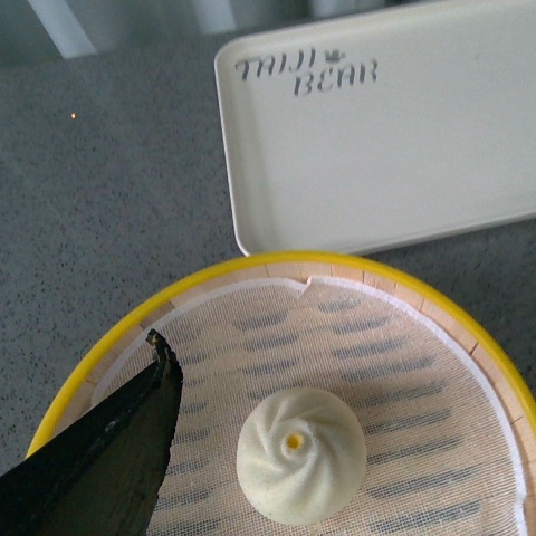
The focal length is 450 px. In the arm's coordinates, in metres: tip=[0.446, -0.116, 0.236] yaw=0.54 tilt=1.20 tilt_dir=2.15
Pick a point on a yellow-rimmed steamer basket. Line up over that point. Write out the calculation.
Yellow-rimmed steamer basket: pixel (461, 462)
Going straight down, the gripper lands at: (362, 486)
Error right in the image ≈ 0.046 m
Error up in the image ≈ 0.013 m
Image right, in the arm's axes = (cos(yaw), sin(yaw)) = (cos(0.54), sin(0.54)) = (0.858, 0.514)
Image up, in the arm's axes = (-sin(yaw), cos(yaw)) = (-0.514, 0.858)
Move = error right * image right + error up * image up = 0.046 * (0.858, 0.514) + 0.013 * (-0.514, 0.858) = (0.033, 0.035) m
Target = tip + move = (0.446, -0.116) + (0.033, 0.035) = (0.479, -0.081) m
Length of the move = sqrt(0.033^2 + 0.035^2) = 0.048 m
Lined up to begin with (within 0.02 m)? 0.048 >= 0.02, so no
